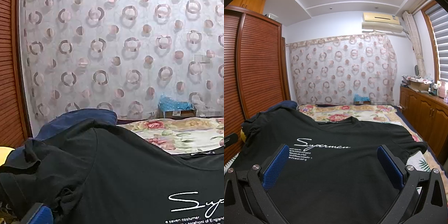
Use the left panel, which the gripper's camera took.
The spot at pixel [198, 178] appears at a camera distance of 37 cm.
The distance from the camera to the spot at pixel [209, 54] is 200 cm.
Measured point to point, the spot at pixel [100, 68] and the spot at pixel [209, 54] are 107 cm apart.
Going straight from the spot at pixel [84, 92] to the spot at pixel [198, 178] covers 190 cm.
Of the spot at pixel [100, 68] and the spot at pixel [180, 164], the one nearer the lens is the spot at pixel [180, 164].
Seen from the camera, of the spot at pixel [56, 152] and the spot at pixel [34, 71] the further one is the spot at pixel [34, 71].
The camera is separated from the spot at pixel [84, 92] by 219 cm.
